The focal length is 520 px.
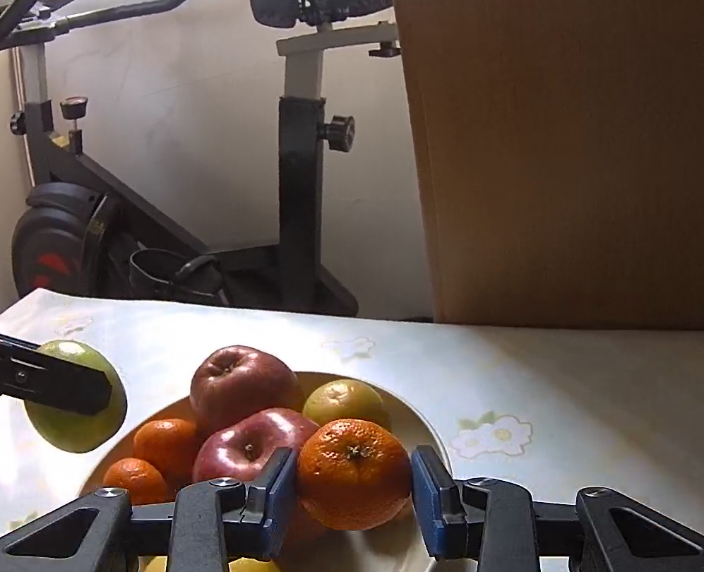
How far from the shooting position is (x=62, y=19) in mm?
837

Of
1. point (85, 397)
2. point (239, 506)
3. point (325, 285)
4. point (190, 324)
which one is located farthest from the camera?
point (325, 285)

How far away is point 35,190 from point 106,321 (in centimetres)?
67.1

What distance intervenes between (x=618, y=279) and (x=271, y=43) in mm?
861

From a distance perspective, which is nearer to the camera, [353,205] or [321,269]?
[321,269]

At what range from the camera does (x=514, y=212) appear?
1.186ft

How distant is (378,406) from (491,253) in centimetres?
17.8

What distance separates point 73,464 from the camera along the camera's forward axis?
1.003 feet

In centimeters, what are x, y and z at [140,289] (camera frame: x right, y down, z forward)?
(-29.5, 0.2, 69.6)

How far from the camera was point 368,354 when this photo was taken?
1.215 ft

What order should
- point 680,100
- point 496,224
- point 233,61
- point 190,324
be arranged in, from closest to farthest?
point 680,100, point 496,224, point 190,324, point 233,61

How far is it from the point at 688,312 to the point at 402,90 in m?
0.73

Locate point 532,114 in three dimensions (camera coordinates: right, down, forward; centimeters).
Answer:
(11.8, -11.6, 32.4)

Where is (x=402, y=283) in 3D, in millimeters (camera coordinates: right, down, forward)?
(107, -6, 1132)

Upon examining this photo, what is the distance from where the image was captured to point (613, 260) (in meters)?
0.35

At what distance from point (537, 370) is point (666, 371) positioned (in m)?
0.09

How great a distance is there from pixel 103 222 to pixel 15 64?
0.72 m

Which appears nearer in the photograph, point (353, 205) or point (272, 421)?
point (272, 421)

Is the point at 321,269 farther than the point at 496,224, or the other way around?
the point at 321,269

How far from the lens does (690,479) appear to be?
21.4 centimetres

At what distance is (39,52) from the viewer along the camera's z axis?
2.695 feet

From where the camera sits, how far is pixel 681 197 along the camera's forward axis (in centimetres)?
31.1

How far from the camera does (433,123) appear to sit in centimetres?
35.2
